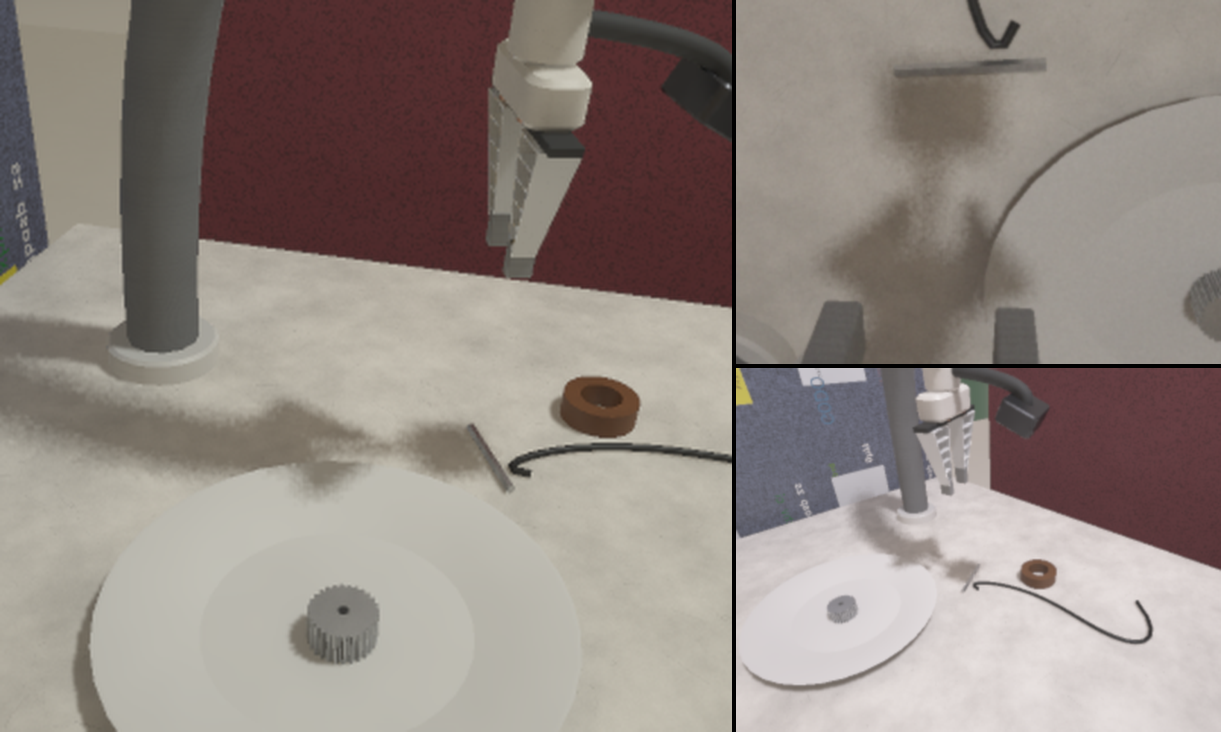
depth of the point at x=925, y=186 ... 30.0 centimeters.
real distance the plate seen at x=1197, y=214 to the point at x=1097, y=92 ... 9.0 centimeters.
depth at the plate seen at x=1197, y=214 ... 28.7 centimeters.
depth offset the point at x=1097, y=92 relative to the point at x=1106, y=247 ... -4.3 centimeters.
